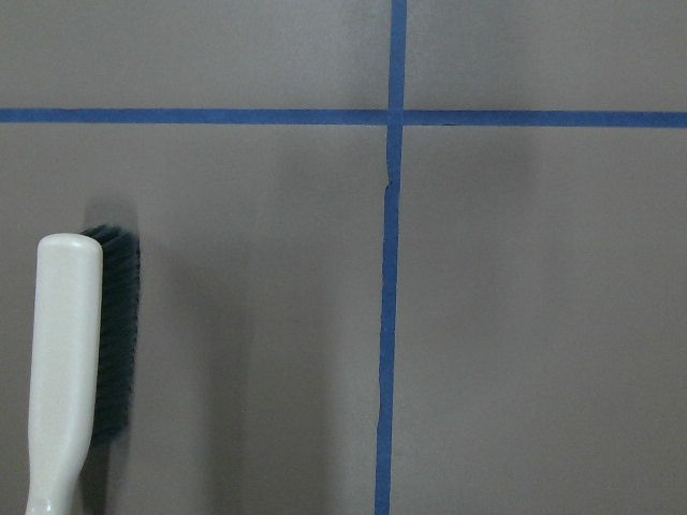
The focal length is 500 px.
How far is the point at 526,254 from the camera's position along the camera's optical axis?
32.2 cm

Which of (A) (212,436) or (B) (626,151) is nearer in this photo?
(B) (626,151)

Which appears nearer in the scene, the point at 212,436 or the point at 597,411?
the point at 597,411

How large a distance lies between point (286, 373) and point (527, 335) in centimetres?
16.2

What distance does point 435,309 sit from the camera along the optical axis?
0.328 metres

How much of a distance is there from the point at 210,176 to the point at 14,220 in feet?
0.482

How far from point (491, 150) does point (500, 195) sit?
3.0 centimetres

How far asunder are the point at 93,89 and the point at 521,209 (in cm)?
30.2

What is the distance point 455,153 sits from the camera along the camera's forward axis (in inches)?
12.77

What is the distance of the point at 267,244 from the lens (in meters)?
0.337

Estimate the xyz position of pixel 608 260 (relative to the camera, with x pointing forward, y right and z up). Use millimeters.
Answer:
(318, 169, -3)

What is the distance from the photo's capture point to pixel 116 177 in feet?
1.130

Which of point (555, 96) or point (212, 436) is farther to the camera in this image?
point (212, 436)

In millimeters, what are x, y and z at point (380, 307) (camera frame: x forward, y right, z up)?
(331, 24, -34)

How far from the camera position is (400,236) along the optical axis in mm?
329

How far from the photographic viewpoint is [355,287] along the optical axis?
0.333 metres

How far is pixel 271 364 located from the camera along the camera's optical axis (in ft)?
1.112

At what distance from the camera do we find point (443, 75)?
323 millimetres

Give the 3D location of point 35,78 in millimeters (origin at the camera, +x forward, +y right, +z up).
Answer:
(347, -217, 124)

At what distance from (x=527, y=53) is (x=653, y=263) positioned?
0.514 feet

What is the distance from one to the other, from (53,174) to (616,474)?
0.432 meters
